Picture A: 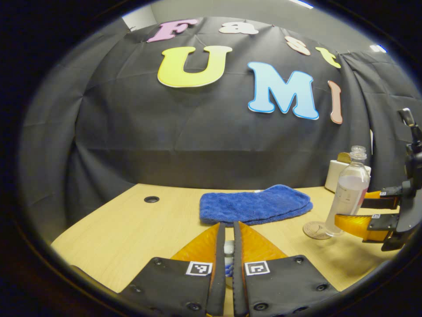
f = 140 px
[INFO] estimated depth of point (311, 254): 16.7 cm
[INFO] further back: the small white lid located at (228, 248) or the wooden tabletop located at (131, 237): The wooden tabletop
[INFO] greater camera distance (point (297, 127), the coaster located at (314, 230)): Point (297, 127)
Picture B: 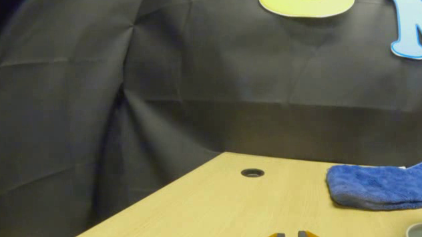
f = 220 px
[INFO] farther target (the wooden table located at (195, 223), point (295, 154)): Point (295, 154)
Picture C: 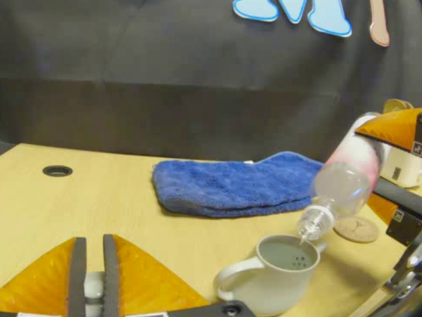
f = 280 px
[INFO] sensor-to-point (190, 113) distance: 63.5 cm
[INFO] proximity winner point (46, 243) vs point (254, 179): Point (46, 243)
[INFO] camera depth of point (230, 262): 31.6 cm
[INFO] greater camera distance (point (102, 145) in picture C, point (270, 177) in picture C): Point (102, 145) in picture C
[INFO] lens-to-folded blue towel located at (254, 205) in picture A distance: 38.6 cm
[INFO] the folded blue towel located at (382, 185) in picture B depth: 29.2 cm
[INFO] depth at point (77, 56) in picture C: 50.4 cm
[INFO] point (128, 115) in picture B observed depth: 77.2 cm
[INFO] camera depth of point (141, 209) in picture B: 34.2 cm
